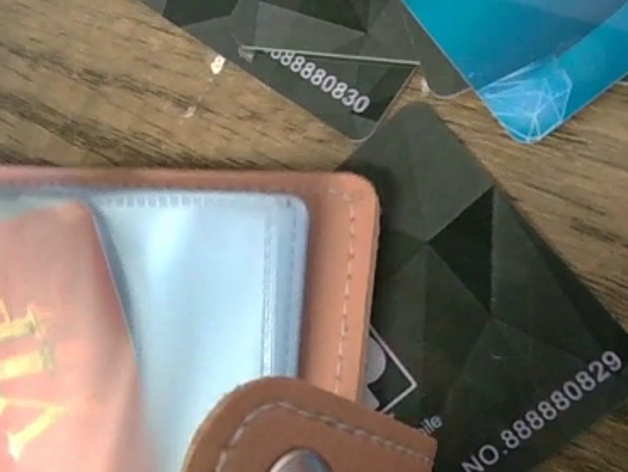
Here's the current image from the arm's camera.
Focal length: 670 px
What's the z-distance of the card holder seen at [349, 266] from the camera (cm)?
About 9.8 cm
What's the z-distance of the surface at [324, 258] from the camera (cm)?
About 9.9 cm
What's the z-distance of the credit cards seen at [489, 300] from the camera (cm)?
About 9.6 cm
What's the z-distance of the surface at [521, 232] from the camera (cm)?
About 9.5 cm
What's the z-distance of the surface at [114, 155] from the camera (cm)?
About 12.4 cm
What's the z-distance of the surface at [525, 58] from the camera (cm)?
About 9.5 cm
